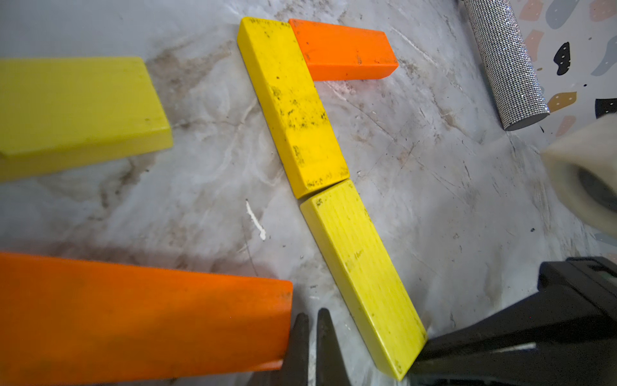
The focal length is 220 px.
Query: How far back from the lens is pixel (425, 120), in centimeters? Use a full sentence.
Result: From where the picture was taken, pixel (425, 120) is about 19.5 centimetres away.
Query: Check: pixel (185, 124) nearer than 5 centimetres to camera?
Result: No
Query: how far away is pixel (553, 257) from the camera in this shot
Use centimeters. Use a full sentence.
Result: From the viewpoint of this photo, pixel (553, 257) is 24.9 centimetres away.
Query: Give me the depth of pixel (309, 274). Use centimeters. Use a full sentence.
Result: Relative to the camera, pixel (309, 274) sits at a depth of 10.5 centimetres.
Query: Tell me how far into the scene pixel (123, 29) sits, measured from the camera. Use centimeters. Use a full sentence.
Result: Pixel (123, 29) is at a depth of 9.6 centimetres.
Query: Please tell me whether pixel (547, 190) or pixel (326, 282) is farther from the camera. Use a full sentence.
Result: Of the pair pixel (547, 190) and pixel (326, 282), the one farther out is pixel (547, 190).
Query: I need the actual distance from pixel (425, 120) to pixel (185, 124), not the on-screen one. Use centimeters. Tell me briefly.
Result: Straight-line distance, pixel (425, 120) to pixel (185, 124): 18.9 centimetres.
